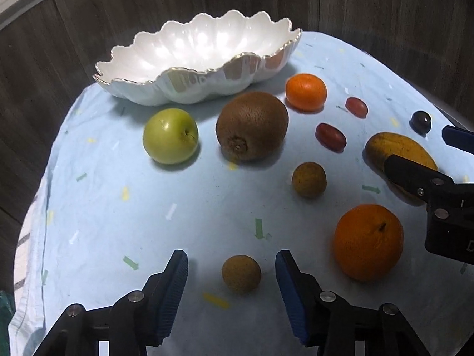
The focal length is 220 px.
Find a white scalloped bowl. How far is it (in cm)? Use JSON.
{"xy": [205, 58], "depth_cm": 31.3}
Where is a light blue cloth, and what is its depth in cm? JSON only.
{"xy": [129, 206], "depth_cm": 16.8}
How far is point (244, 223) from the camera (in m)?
0.150
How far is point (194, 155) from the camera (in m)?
0.191
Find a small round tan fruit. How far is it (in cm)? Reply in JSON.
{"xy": [240, 271], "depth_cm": 11.0}
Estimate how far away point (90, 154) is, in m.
0.212
